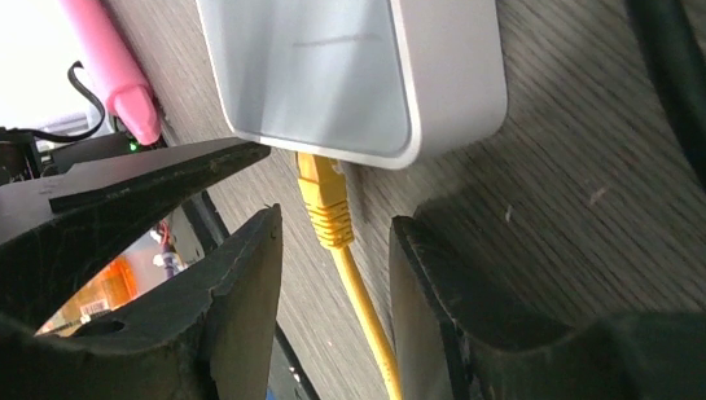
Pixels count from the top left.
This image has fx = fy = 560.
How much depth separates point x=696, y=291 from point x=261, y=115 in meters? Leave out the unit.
0.063
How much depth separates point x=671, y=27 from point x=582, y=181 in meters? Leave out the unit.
0.031
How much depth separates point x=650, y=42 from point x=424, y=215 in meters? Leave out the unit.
0.073
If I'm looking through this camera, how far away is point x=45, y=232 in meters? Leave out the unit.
0.110
